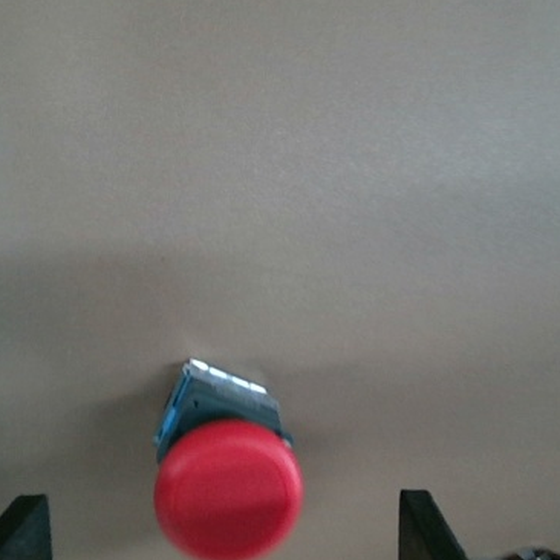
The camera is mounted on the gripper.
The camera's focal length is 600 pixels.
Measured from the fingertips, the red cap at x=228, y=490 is 1.1cm away.
